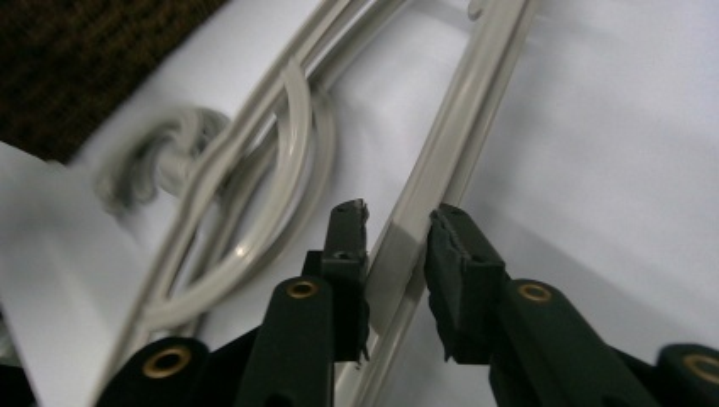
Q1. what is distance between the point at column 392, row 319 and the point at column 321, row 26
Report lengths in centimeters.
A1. 14.0 centimeters

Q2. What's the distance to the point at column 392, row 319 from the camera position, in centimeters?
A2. 10.4 centimeters

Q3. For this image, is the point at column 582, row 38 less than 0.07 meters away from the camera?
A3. no

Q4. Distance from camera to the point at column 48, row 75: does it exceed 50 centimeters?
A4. no

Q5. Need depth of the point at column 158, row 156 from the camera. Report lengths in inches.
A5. 8.4 inches

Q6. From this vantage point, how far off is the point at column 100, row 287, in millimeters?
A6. 198 millimeters

